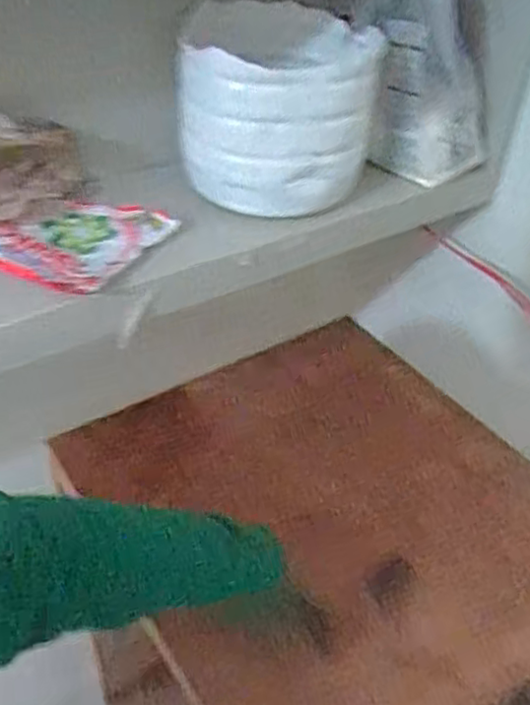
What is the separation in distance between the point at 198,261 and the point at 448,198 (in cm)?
28.9

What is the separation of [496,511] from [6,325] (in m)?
0.563

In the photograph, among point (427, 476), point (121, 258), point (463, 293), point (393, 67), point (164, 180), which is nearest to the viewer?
point (121, 258)

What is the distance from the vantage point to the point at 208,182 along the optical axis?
567 mm

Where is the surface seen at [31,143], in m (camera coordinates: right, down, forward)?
(-0.178, -0.159, 0.507)

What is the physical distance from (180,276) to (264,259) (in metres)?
0.077

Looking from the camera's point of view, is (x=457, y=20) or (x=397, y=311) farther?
(x=397, y=311)

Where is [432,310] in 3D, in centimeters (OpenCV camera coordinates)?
(23.5, -5.9, 94.2)

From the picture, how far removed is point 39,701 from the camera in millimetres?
1243

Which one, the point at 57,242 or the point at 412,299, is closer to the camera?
the point at 57,242

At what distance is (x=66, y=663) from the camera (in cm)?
126.0

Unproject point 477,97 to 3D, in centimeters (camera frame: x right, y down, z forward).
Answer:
(20.2, -24.2, 63.4)

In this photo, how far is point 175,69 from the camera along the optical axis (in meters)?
0.562

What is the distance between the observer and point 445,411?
2.807 feet

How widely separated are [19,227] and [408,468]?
52.1cm

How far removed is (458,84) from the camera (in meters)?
0.616

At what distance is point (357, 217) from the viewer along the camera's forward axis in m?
0.634

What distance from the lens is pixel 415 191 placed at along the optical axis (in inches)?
26.03

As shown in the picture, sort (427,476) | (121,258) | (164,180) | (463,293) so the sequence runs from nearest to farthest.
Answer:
1. (121,258)
2. (164,180)
3. (427,476)
4. (463,293)

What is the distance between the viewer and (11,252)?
1.651ft

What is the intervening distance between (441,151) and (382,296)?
1.026ft

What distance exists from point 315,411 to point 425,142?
0.360 meters

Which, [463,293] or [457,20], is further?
[463,293]
